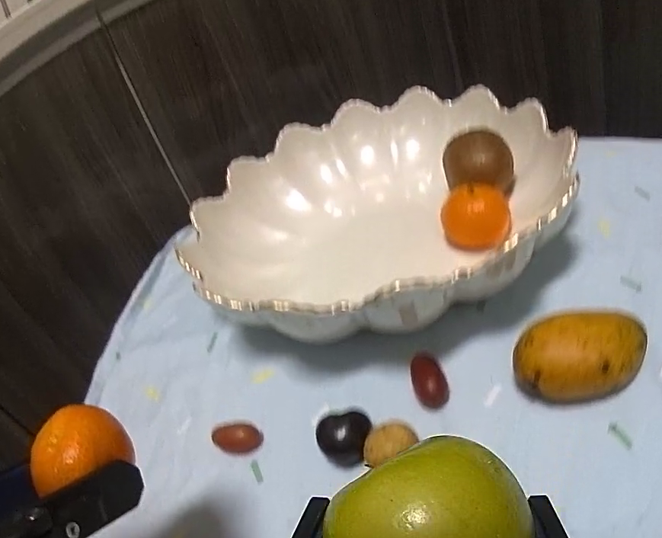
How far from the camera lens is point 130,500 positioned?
14.1 centimetres

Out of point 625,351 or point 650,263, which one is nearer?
point 625,351

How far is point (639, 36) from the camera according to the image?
0.374m

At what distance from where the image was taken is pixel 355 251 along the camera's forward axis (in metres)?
0.357

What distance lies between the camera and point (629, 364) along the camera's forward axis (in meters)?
0.188

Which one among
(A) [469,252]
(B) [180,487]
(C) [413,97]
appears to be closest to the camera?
(B) [180,487]

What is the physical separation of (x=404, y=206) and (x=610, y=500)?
279 millimetres

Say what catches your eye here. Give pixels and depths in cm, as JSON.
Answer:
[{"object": "green apple", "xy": [429, 535], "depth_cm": 7.3}]

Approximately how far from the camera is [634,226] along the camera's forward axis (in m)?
0.290

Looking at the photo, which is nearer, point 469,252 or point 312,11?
point 469,252

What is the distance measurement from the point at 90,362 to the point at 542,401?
599mm

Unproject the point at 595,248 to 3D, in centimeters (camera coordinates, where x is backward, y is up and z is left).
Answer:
(-28.5, 2.1, -17.7)

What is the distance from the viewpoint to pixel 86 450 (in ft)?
0.462

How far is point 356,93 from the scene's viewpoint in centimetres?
63.2

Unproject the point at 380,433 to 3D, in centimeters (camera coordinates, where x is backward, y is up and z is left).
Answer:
(-21.0, -7.7, -2.2)

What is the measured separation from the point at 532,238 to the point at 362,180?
226mm

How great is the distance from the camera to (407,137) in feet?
1.377

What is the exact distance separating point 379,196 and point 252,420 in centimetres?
22.8
